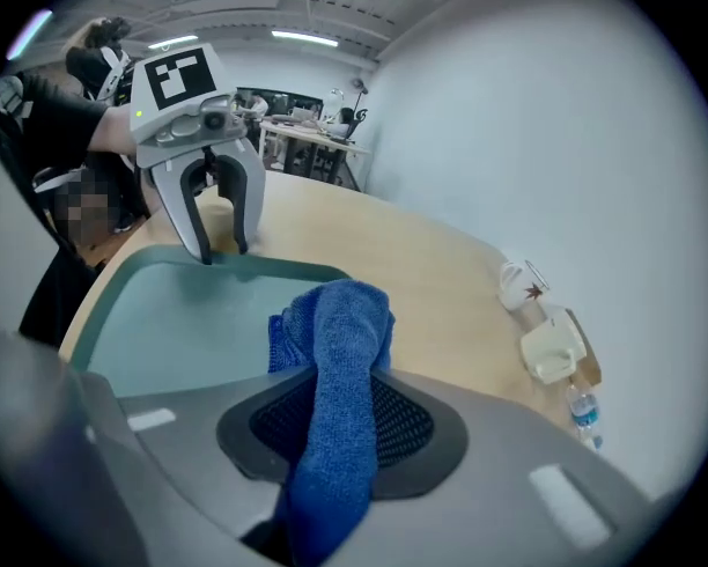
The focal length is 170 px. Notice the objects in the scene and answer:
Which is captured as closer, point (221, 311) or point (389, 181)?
point (221, 311)

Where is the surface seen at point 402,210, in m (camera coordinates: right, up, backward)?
(0.122, 0.186, -0.414)

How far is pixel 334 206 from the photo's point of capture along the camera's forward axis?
30.6 cm

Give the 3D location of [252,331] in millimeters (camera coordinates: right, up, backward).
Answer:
(-80, -38, -124)

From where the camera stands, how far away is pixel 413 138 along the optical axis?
4.001 ft

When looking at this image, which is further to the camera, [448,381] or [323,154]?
[323,154]

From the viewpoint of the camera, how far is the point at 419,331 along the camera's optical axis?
7.21 inches

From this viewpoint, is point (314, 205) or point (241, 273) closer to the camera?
point (241, 273)

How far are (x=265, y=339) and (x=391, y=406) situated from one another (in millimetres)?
102

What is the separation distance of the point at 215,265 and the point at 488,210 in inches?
40.55

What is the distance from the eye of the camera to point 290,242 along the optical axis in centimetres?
20.6

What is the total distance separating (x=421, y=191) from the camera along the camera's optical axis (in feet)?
3.803

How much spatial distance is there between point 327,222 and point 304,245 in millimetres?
73

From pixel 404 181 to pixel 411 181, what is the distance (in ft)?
0.331

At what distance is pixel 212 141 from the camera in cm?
10.3

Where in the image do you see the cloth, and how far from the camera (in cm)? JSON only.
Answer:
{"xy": [332, 326], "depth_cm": 10.9}

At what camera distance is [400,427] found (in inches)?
2.66

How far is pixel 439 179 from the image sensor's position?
100.1 centimetres

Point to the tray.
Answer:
(176, 321)
